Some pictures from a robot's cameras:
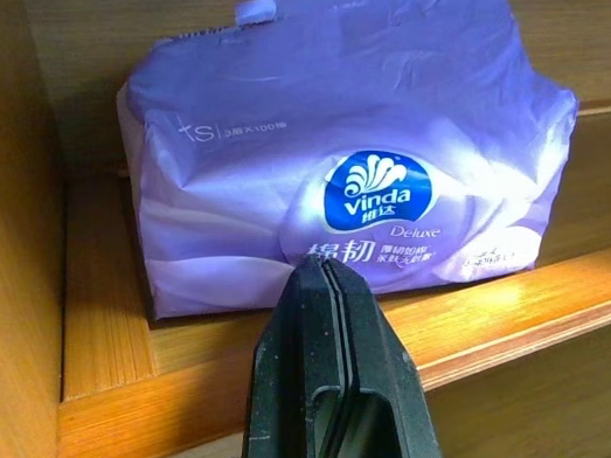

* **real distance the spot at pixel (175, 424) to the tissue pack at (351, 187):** 6.8 cm
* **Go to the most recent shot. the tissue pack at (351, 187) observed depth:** 11.2 cm
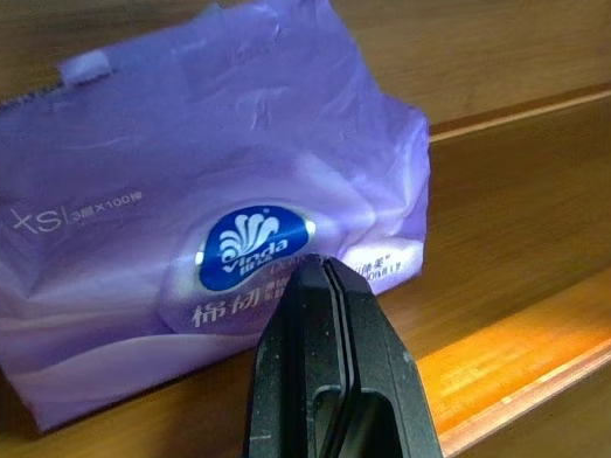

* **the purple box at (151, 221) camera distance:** 10.8 cm
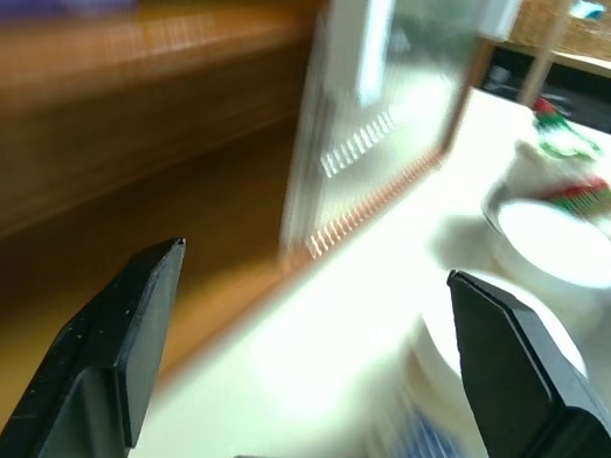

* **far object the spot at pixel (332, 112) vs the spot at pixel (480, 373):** The spot at pixel (332, 112)
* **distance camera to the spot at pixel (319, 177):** 28.2 cm
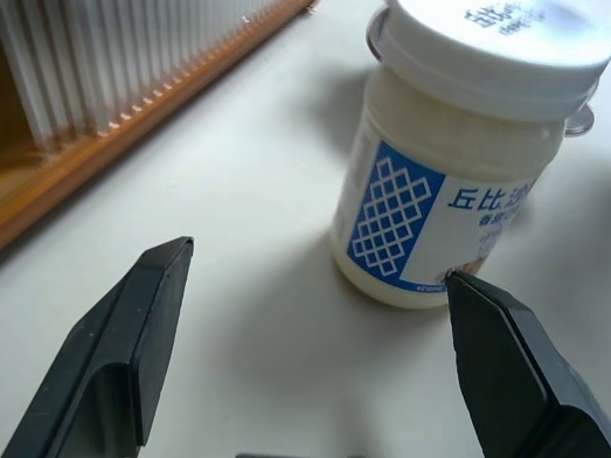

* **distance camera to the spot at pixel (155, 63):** 21.1 cm
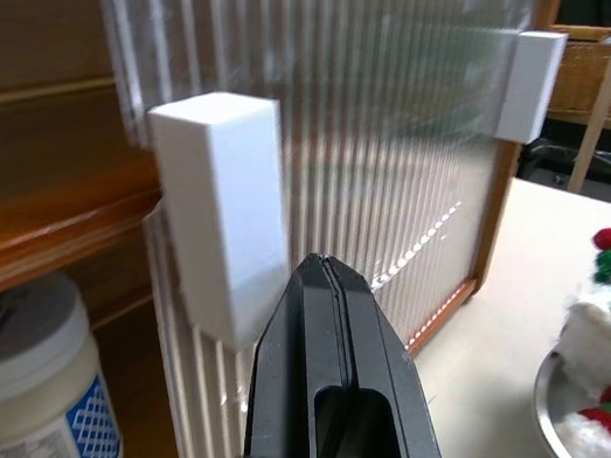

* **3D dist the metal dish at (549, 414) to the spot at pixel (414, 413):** 20.5 cm
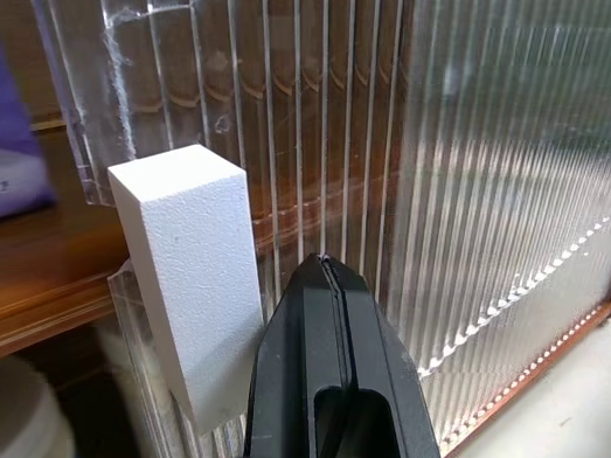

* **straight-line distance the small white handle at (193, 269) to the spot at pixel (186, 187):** 1.4 cm
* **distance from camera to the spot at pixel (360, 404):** 7.0 cm
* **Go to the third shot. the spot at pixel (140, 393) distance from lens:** 7.8 cm
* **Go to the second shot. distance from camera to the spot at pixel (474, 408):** 10.7 cm
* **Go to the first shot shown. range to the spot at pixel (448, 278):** 13.9 cm
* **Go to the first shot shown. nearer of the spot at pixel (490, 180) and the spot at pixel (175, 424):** The spot at pixel (175, 424)
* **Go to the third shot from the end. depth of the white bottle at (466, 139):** 12.0 cm
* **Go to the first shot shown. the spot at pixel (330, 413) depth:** 7.3 cm
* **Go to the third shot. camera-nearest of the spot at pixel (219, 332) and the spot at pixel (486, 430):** The spot at pixel (486, 430)
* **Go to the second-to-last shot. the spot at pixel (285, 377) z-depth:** 7.1 cm
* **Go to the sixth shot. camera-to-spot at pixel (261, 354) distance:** 7.7 cm
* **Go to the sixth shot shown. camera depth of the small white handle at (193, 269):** 8.1 cm
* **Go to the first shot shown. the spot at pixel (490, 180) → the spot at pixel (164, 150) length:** 9.0 cm
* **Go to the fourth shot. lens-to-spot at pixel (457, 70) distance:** 11.2 cm
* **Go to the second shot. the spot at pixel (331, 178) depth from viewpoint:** 11.7 cm
